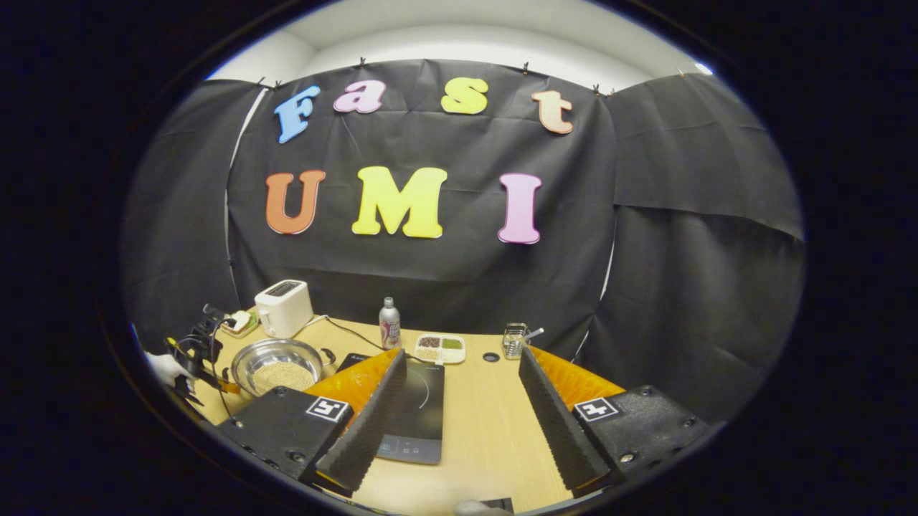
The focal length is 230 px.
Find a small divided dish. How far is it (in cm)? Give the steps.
Position in the image: (438, 348)
Edge pixels: (414, 349), (465, 349)
Apparent span = 465 - 414 = 51 px
Physical span ≈ 16.2 cm
Distance = focal length * physical span / apparent span = 230 * 16.2 / 51 = 73.1 cm
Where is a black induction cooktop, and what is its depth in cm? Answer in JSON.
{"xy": [416, 418], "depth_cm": 36.6}
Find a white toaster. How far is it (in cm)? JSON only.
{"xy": [282, 303], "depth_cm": 55.8}
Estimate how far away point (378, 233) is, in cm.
84.1
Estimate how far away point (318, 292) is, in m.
0.848
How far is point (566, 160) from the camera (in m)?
0.830
